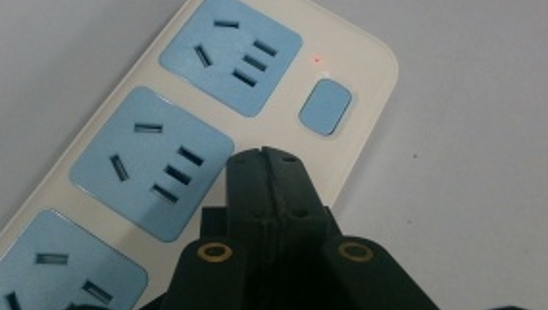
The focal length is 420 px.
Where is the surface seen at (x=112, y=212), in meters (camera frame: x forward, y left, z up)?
(0.104, 0.042, -0.015)

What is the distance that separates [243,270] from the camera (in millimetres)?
67

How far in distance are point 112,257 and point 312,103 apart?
7.1cm

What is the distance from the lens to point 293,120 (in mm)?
124

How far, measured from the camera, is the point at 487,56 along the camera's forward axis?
184 mm

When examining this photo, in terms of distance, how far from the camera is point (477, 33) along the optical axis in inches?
7.39

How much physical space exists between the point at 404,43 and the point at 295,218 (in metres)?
0.125

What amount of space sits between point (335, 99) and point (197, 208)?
5.4 centimetres

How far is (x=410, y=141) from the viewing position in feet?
0.537

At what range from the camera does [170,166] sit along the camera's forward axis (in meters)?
0.112

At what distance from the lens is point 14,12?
0.488 ft

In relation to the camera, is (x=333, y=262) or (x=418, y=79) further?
(x=418, y=79)

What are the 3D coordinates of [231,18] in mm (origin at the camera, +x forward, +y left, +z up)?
(131, 14, 43)

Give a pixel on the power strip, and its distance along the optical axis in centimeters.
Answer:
(200, 158), 11.4 centimeters

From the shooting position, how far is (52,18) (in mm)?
151

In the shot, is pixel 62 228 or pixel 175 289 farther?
pixel 62 228

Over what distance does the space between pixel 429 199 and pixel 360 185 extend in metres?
0.026
